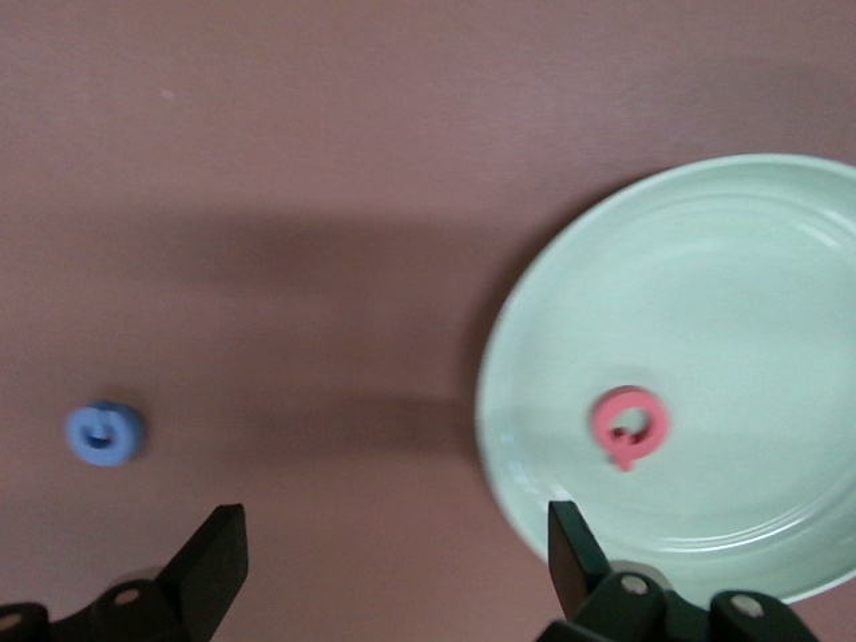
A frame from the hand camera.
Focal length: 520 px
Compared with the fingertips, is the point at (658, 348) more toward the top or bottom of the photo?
top
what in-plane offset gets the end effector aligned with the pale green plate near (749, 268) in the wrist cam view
right 14.4 cm, up 7.6 cm
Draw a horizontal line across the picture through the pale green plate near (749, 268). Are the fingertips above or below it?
below
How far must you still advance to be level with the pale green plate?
5.8 cm
